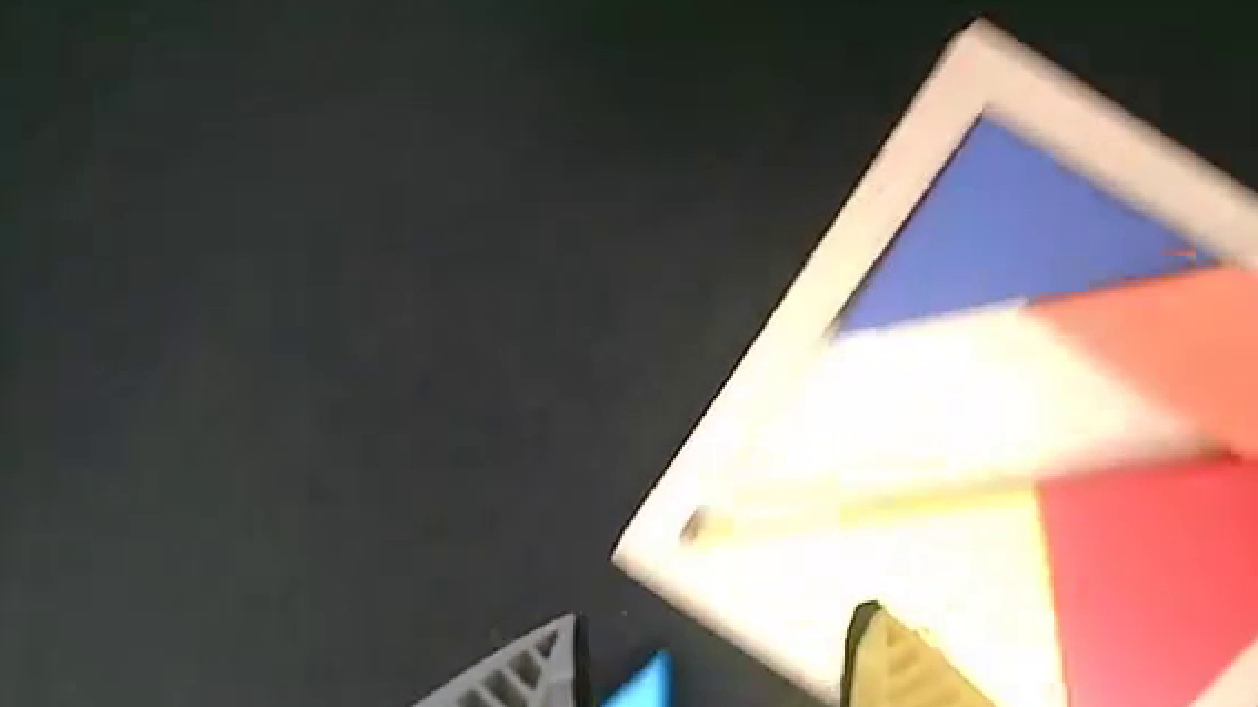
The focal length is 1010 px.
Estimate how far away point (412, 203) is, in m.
0.20
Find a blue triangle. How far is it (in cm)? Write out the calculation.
Location: (1010, 225)
Endpoints: (996, 122), (1027, 298)
Size in the image = √((1027 − 996)² + (298 − 122)²) = 179 px
Physical size ≈ 3.1 cm
Depth = focal length × physical size ÷ size in the image = 1010 × 3.1 ÷ 179 = 17.5 cm
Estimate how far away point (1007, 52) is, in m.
0.17
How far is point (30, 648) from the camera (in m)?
0.26
